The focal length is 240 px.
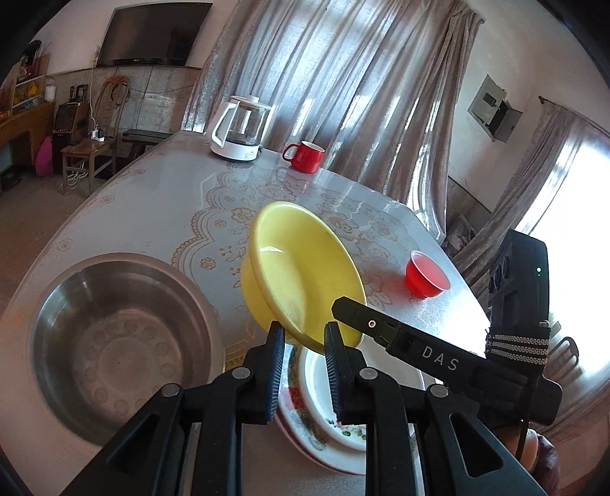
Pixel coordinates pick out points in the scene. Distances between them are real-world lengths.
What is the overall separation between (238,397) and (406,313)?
0.37 meters

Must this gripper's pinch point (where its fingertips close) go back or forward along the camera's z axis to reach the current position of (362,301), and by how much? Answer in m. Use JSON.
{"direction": "forward", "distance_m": 0.059}

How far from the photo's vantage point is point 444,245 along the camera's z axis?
240.5cm

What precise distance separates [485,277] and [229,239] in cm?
257.4

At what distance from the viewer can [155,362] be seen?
0.17 m

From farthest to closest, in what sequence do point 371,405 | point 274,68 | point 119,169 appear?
point 119,169
point 274,68
point 371,405

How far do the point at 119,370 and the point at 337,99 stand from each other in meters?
1.92

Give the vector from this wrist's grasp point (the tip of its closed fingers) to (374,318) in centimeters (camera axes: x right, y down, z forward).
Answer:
(4.9, 0.1, 2.0)

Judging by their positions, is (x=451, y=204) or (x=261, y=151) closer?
(x=261, y=151)

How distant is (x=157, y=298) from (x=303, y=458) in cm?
19.9

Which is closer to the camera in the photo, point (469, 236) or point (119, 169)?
point (119, 169)

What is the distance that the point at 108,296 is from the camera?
0.16 metres

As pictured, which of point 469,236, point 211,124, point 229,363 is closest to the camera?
point 229,363

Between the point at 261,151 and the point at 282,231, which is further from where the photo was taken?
the point at 261,151

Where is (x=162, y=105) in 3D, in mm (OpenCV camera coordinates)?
(-1138, -1303, 1301)

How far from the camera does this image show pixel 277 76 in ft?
4.18

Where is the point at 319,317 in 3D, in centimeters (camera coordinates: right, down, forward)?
(1.3, 4.1, 18.5)

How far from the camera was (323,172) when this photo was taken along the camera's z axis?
773mm

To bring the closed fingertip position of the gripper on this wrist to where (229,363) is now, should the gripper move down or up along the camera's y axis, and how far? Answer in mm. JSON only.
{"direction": "down", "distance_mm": 57}

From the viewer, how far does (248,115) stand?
1.634 feet

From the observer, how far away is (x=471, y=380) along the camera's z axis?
80mm

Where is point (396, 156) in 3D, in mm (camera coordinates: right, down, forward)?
(729, -860, 1587)

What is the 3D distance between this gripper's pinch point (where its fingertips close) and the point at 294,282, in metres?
0.06

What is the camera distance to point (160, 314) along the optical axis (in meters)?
0.19

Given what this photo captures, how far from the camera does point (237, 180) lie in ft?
1.58

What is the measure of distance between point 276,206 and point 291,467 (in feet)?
0.71

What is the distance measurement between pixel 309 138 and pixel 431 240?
132.8 cm
